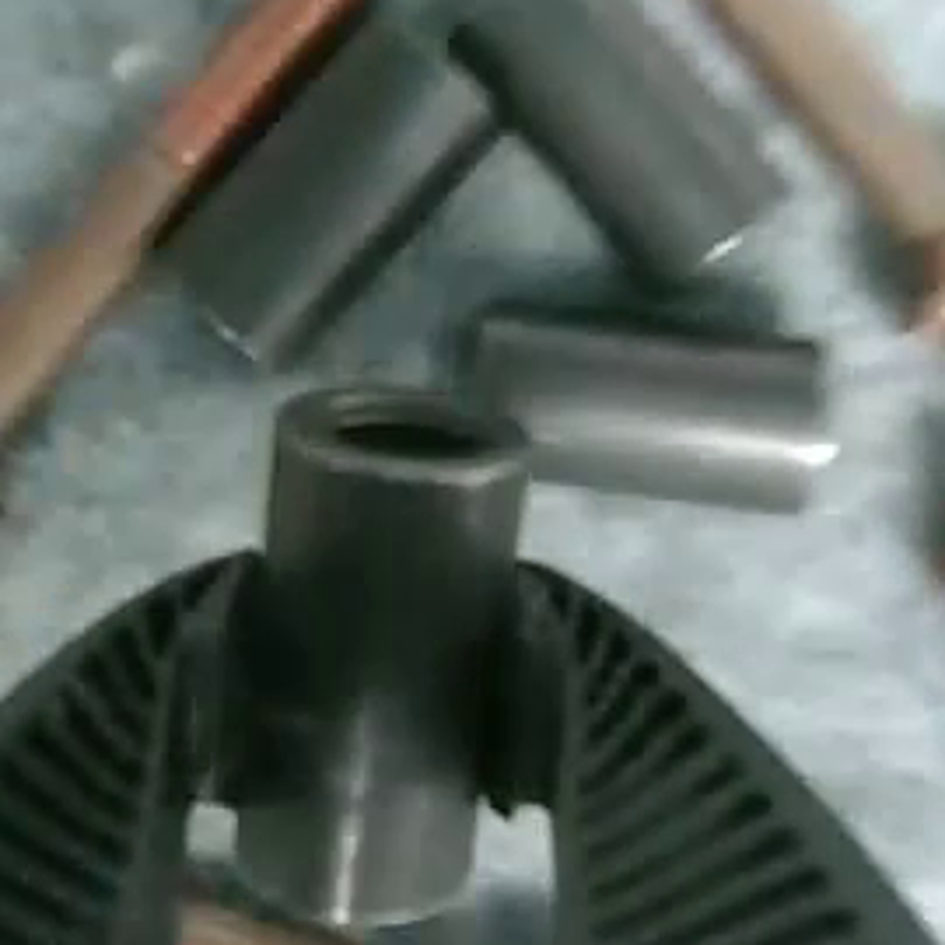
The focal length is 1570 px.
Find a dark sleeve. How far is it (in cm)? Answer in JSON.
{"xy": [393, 481], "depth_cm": 11.2}
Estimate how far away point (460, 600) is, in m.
0.115
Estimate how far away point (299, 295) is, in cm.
15.1
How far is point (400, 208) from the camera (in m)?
0.153
